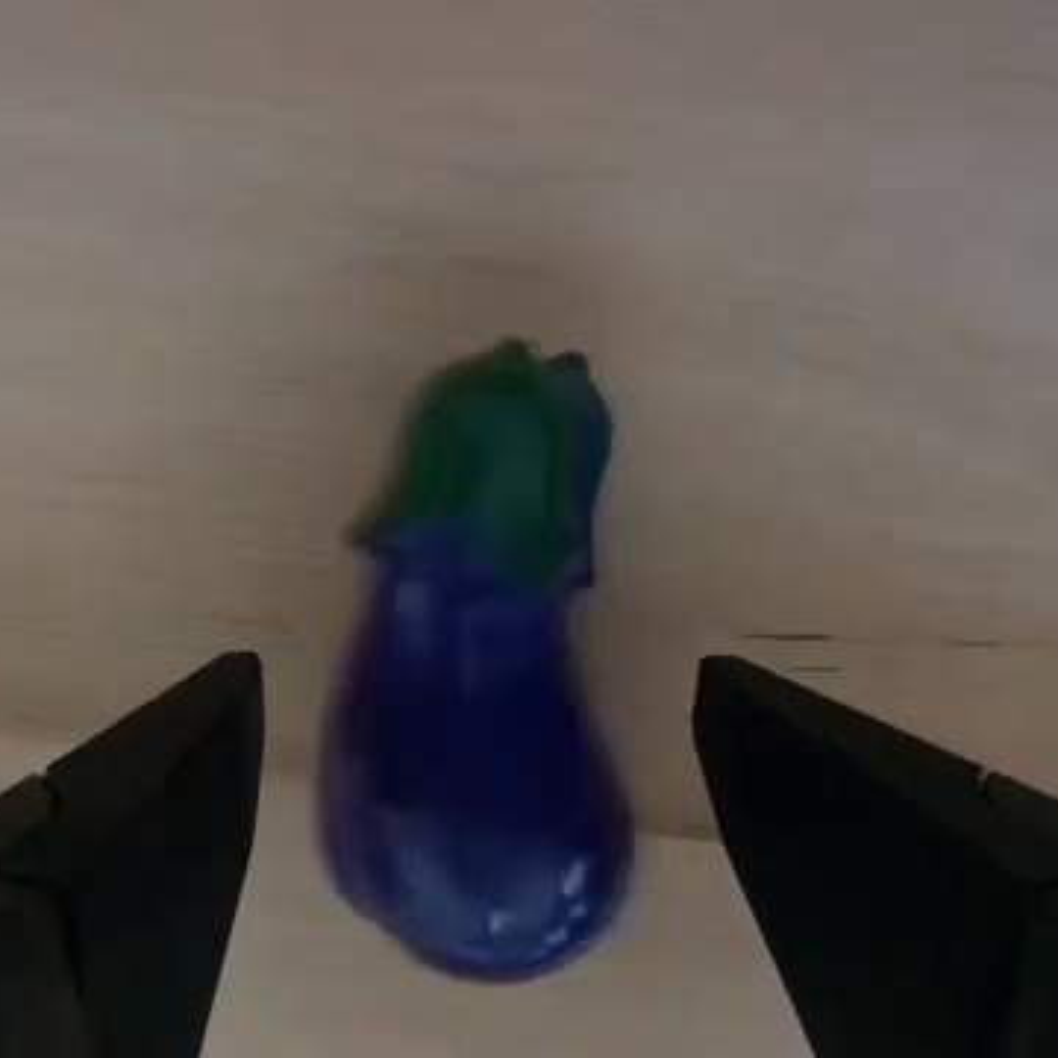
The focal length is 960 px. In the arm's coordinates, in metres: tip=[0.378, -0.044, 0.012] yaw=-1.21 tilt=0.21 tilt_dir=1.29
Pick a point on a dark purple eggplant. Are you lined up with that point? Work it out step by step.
Dark purple eggplant: at (474, 777)
Where the gripper would land: (494, 705)
Gap right in the picture: about 0.000 m
Gap up in the picture: about -0.004 m
Picture right, in the arm's axes = (cos(yaw), sin(yaw)) = (cos(-1.21), sin(-1.21)) = (0.353, -0.936)
Picture up, in the arm's axes = (-sin(yaw), cos(yaw)) = (0.936, 0.353)
Move = gap right * picture right + gap up * picture up = 0.000 * (0.353, -0.936) + (-0.004) * (0.936, 0.353) = (-0.004, -0.001) m
Target = tip + move = (0.378, -0.044) + (-0.004, -0.001) = (0.374, -0.045) m
Distance to move = sqrt((-0.004)^2 + (-0.001)^2) = 0.004 m
Lined up (within 0.02 m)? 0.004 < 0.02, so yes
